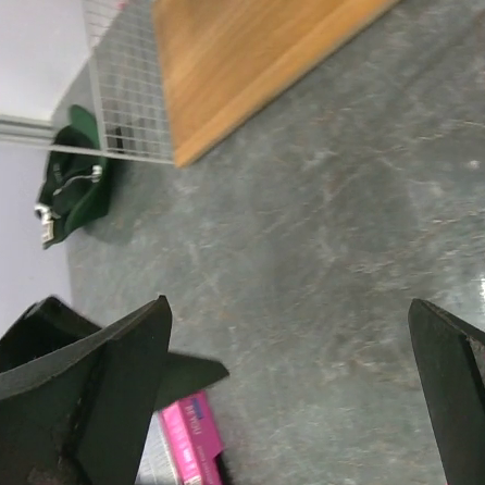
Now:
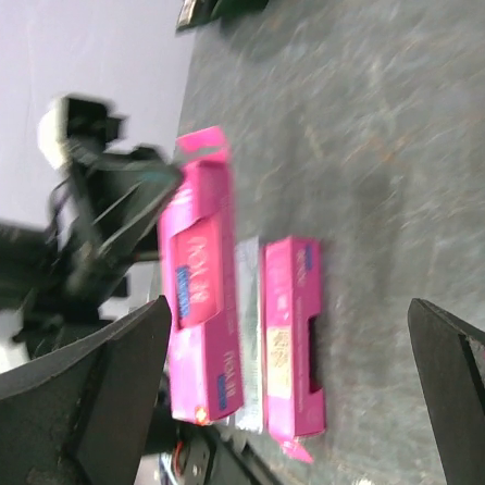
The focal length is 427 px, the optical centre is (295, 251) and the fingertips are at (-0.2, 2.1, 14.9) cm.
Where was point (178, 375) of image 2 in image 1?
out of view
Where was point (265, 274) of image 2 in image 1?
[170, 435]
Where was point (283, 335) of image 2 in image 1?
[197, 483]
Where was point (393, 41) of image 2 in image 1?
[196, 229]
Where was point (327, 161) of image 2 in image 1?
[187, 324]
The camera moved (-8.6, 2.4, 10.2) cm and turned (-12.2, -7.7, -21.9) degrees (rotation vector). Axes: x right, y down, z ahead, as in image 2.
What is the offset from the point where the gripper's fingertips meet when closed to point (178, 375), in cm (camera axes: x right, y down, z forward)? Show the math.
Same point in image 1: out of view, so can't triangulate
Estimated depth ≈ 27.2 cm
Right of the camera = (x - centre x) × depth / focal length = (178 - 295) × 27.2 / 427 = -7.5 cm
Down from the camera = (y - centre y) × depth / focal length = (375 - 251) × 27.2 / 427 = 7.9 cm
From the fingertips = (right, down, depth) - fingertips = (-7.5, 7.9, 27.2) - (-0.2, 2.1, 14.9) = (-7.3, 5.8, 12.3) cm
Between the fingers? no
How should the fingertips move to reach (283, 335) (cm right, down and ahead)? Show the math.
Same point in image 1: (197, 483)
Lens distortion: small
Without the rotation = (197, 483) rotated by (12.2, 7.7, 21.9) degrees = (205, 337)
Disparity in x = 205 - 283 = -78 px
Pixels from centre = 205 - 295 = -90 px
Depth = (focal length × move right - pixels from centre × move ahead) / disparity = (427 × (-8.6) - (-90) × 10.2) / (-78) = (-3672.2 - (-918)) / (-78) = -2754.2 / (-78) = 35.3 cm
Right of the camera = (x - centre x) × depth / focal length = (283 - 295) × 35.3 / 427 = -1.0 cm
Down from the camera = (y - centre y) × depth / focal length = (335 - 251) × 35.3 / 427 = 6.9 cm
From the fingertips = (right, down, depth) - fingertips = (-1.0, 6.9, 35.3) - (-0.2, 2.1, 14.9) = (-0.8, 4.8, 20.4) cm
Between the fingers? no
